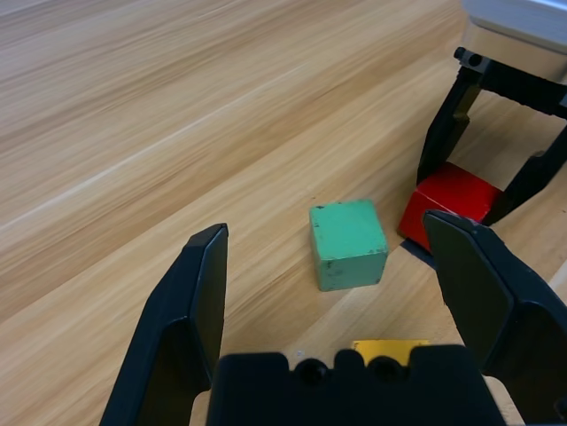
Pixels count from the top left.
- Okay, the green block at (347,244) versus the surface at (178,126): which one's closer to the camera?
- The green block at (347,244)
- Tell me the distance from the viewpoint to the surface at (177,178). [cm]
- 29.9 centimetres
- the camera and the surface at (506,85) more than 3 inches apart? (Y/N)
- Y
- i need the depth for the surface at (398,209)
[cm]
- 26.3 centimetres
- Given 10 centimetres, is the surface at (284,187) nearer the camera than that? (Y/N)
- N
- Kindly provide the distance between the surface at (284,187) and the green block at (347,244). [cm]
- 9.8 centimetres
